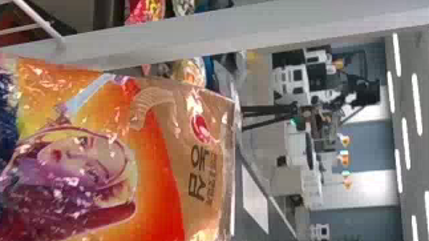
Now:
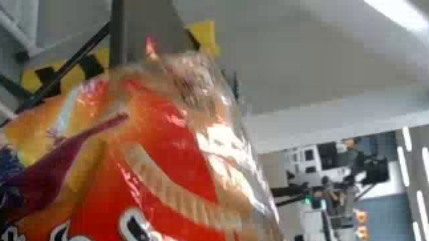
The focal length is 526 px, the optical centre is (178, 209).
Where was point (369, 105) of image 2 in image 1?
out of view
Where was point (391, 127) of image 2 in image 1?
[422, 20]
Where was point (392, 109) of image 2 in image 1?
out of view
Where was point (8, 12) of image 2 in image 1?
out of view
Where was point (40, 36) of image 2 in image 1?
out of view
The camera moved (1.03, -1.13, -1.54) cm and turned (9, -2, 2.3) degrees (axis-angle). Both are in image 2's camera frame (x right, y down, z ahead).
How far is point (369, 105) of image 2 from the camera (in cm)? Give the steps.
Same point in image 1: out of view, so can't triangulate
Estimated depth ≈ 24.1 cm
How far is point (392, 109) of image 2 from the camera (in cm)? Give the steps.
Same point in image 1: out of view, so can't triangulate
Estimated depth ≈ 23.8 cm
